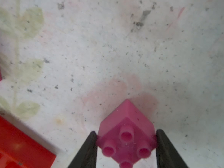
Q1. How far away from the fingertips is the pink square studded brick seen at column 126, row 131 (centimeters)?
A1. About 2.1 centimeters straight-line.

